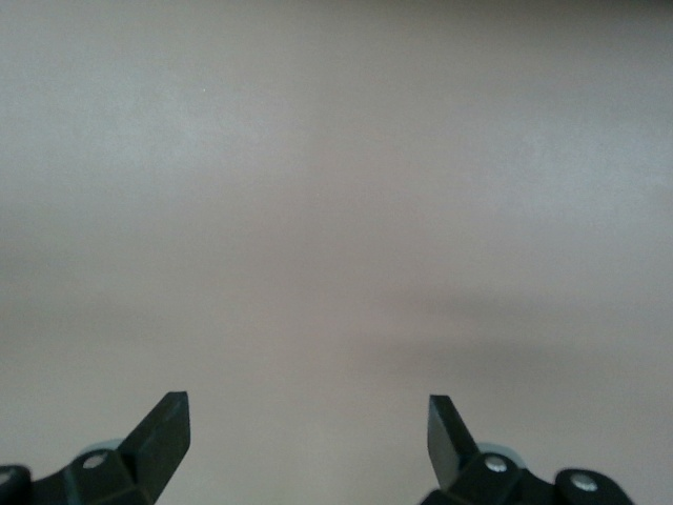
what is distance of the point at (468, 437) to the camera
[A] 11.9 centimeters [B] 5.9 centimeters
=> [A]
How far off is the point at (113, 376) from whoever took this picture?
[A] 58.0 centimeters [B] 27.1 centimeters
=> [A]
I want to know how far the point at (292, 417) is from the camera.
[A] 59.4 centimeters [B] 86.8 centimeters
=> [A]
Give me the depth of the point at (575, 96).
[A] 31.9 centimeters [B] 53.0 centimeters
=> [B]
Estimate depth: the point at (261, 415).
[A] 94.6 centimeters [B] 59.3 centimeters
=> [B]
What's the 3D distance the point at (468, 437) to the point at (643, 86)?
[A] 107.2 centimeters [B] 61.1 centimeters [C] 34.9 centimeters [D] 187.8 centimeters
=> [B]
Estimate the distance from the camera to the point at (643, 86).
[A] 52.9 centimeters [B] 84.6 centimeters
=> [A]
